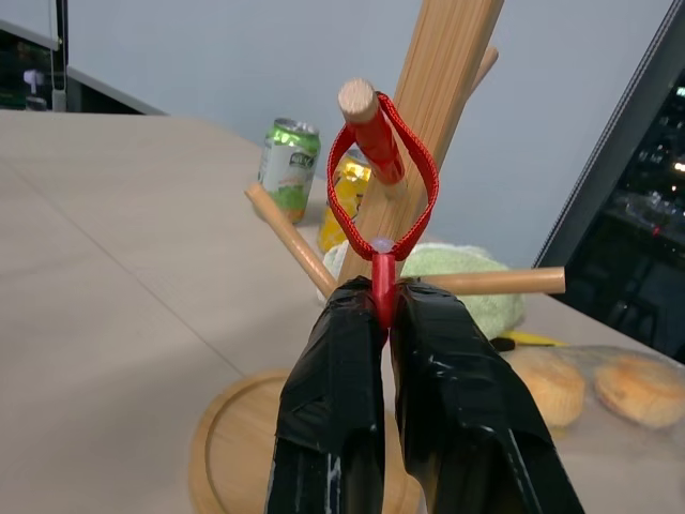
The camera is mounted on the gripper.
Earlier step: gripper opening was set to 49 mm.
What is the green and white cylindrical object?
It is a drink can.
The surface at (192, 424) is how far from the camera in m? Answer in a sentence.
I'd estimate 0.24 m.
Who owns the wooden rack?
Can't tell from the photo.
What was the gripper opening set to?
49 mm
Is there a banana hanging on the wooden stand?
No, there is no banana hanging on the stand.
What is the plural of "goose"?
Geese
